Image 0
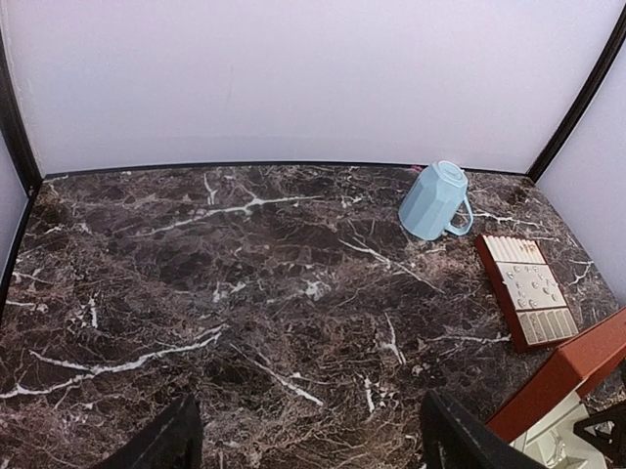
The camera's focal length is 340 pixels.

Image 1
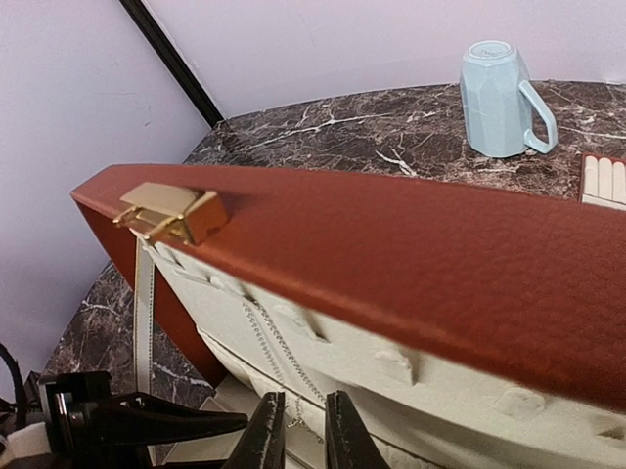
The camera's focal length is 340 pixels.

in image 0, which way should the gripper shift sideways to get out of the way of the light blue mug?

Left.

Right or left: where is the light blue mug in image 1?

Right.

